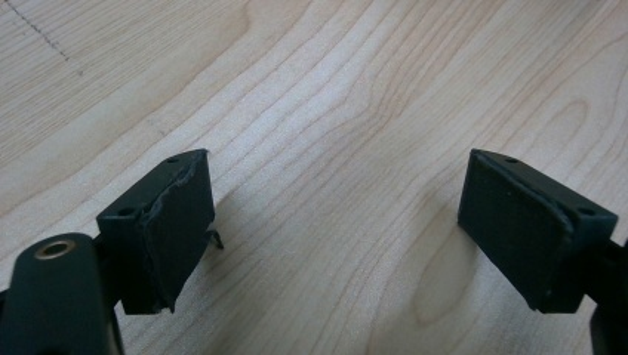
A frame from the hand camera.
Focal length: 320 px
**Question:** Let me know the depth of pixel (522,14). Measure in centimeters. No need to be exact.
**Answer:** 14 centimeters

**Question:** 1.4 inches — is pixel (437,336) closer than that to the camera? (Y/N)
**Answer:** N

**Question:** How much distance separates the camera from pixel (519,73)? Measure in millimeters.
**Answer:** 126 millimeters

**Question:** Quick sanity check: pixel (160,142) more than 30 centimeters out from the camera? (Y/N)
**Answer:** N

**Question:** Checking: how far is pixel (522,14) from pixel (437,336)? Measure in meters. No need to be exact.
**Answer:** 0.14 meters

